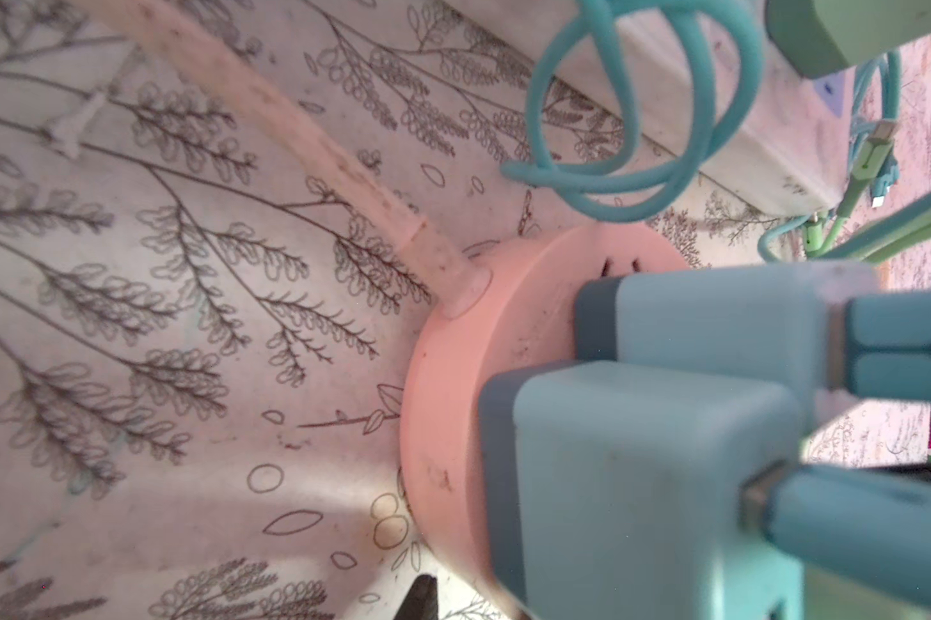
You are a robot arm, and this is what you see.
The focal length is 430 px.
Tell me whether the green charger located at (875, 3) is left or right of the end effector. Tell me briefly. Confirmed: right.
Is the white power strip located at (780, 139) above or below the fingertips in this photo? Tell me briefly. The white power strip located at (780, 139) appears above the fingertips in the photo.
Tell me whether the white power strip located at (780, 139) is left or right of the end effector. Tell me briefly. Confirmed: right.
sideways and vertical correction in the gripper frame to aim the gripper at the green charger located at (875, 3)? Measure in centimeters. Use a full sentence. Move the gripper 11.4 centimeters to the right and 11.7 centimeters up.
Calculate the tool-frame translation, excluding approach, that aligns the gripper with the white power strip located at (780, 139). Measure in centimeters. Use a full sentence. Move the gripper 10.5 centimeters to the right and 8.3 centimeters up.
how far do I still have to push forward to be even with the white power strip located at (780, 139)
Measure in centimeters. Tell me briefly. 10.6 centimeters from the fingertips.
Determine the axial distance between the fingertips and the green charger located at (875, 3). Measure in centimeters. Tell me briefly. 9.3 centimeters along the approach axis.
